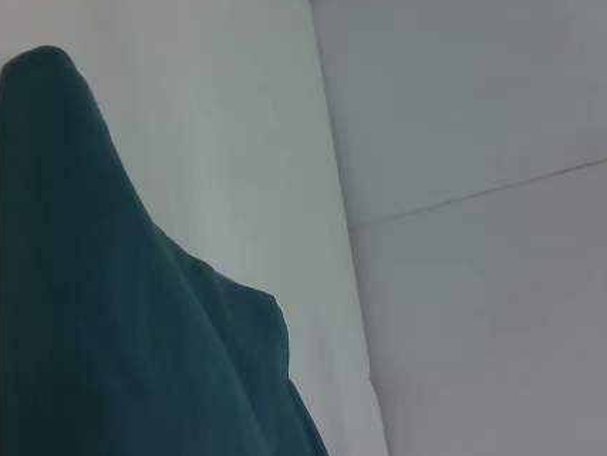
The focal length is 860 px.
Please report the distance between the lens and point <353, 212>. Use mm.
Roughly 1067 mm.
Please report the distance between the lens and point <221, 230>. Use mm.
Roughly 537 mm.
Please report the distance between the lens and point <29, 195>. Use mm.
Roughly 278 mm.
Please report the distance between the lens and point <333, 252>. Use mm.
Roughly 910 mm.
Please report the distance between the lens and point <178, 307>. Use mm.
Roughly 288 mm.
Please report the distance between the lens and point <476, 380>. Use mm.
Roughly 929 mm.
